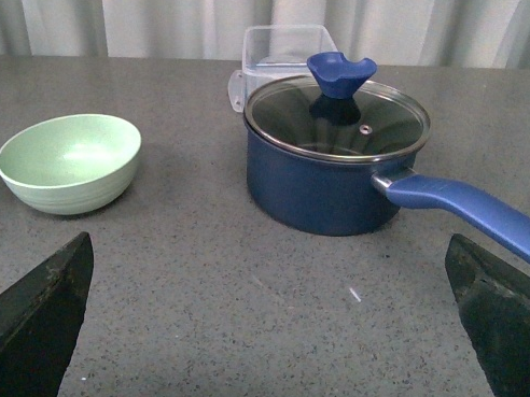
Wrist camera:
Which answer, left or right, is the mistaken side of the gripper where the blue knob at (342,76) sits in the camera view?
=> left
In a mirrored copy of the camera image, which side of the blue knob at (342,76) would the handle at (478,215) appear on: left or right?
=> left
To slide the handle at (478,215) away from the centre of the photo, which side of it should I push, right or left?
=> left
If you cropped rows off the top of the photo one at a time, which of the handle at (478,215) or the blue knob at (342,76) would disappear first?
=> the blue knob
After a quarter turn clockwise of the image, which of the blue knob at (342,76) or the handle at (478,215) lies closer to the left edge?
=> the handle
